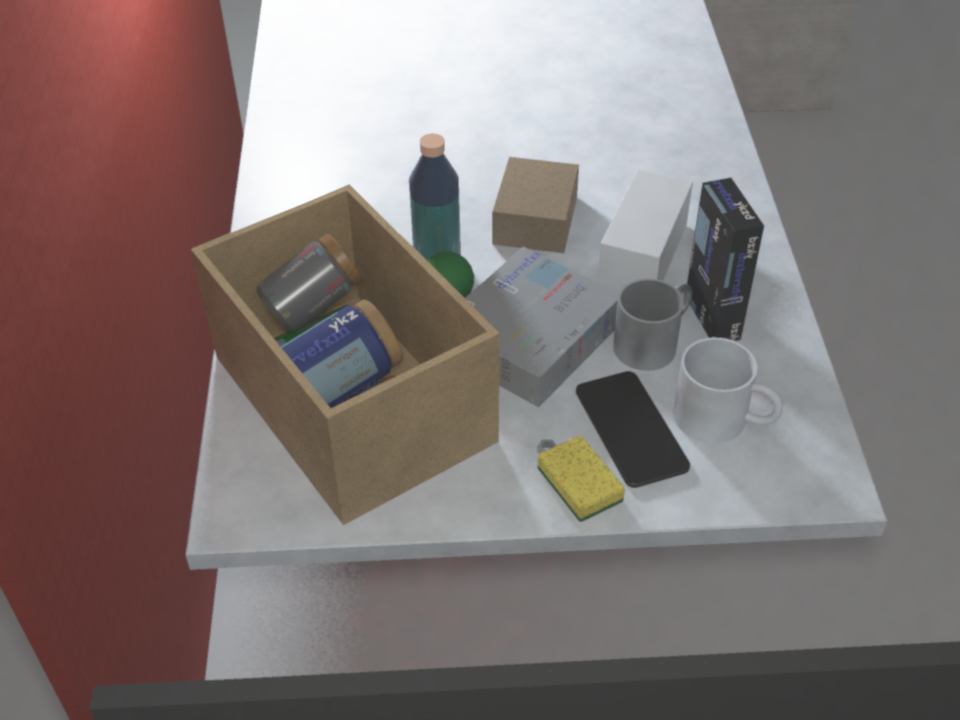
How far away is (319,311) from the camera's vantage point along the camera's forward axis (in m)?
1.35

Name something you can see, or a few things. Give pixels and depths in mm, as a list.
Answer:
- bottle (434, 200): 1459 mm

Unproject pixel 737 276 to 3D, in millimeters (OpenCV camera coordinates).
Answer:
(292, -95, 1380)

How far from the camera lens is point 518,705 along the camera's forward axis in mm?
969

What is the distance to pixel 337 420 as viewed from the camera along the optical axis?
1165 mm

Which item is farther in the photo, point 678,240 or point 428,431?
point 678,240

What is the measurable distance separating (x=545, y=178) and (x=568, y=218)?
6.9 centimetres

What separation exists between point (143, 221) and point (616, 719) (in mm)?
1184

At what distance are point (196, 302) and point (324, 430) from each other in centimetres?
113.5

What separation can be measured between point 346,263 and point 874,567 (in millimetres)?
1426

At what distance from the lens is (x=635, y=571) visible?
7.616 feet

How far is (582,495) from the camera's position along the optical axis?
1.27 meters

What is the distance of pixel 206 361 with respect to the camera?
7.578 ft

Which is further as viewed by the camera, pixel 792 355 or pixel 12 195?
pixel 792 355

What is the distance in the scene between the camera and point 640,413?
137.1 centimetres

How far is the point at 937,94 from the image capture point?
3.42 metres

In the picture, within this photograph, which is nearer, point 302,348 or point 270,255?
point 302,348

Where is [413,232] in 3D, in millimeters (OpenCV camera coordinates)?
(-83, -159, 1517)
